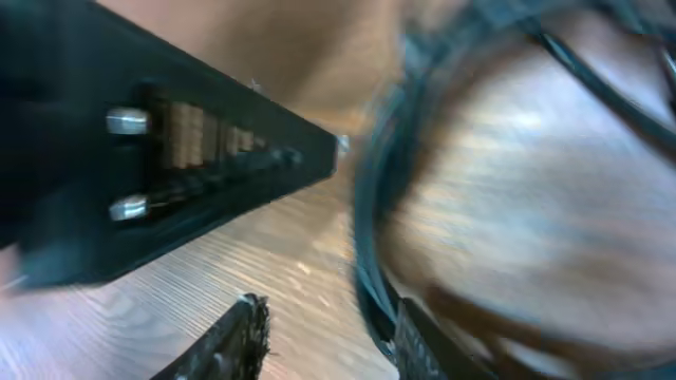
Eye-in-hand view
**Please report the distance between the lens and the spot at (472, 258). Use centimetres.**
Approximately 13.3 centimetres.

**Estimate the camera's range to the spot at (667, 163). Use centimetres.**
Approximately 10.2 centimetres.

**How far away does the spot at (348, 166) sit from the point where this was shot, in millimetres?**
Approximately 165 millimetres.

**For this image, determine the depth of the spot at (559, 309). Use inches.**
Approximately 4.6 inches.

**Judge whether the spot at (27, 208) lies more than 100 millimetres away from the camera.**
No.

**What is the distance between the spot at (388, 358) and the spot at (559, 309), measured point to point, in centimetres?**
Approximately 7.3 centimetres.

